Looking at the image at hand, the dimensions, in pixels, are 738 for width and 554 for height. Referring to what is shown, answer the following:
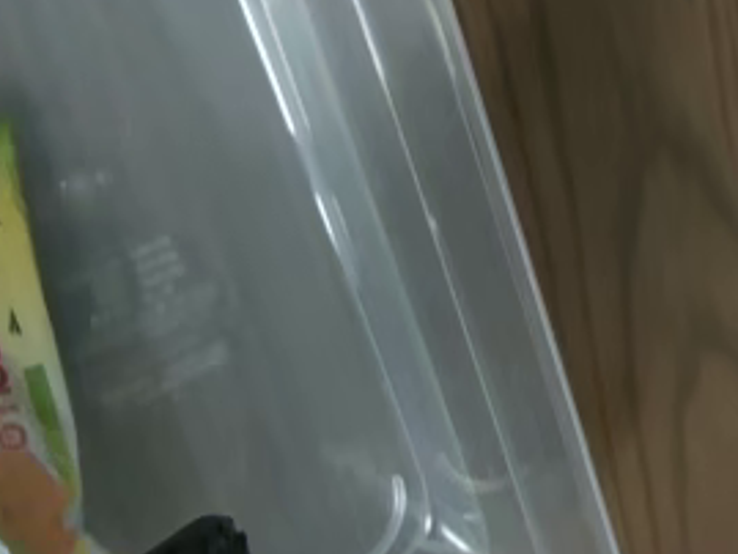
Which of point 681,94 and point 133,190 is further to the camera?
point 681,94

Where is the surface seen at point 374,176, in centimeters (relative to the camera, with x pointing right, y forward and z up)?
(0.3, 27.4, 3.0)

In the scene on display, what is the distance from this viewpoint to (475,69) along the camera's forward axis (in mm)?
290

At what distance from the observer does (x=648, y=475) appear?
337 mm

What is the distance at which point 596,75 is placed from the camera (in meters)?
0.306

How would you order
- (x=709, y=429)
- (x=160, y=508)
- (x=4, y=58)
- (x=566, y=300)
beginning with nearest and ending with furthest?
(x=4, y=58), (x=160, y=508), (x=566, y=300), (x=709, y=429)

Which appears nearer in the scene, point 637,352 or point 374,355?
point 374,355

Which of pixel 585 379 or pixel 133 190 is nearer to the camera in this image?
pixel 133 190

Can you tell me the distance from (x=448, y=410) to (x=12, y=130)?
0.147 m

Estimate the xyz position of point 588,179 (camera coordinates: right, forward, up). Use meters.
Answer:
(0.079, 0.311, 0.035)

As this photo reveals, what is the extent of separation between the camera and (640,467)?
334mm

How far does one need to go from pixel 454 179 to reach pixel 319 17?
0.065 metres

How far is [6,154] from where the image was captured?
0.721ft

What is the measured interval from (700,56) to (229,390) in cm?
20.8

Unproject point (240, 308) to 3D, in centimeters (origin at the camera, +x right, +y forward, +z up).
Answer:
(-3.5, 26.7, -0.9)

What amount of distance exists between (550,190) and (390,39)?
0.077 meters

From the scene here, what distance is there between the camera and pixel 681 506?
0.345 metres

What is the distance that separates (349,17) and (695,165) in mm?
146

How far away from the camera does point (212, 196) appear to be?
0.261m

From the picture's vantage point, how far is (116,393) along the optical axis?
25.8cm

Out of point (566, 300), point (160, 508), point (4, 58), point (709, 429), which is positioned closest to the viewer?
point (4, 58)

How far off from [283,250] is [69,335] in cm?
6.0

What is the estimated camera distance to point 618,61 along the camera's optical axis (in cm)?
30.9
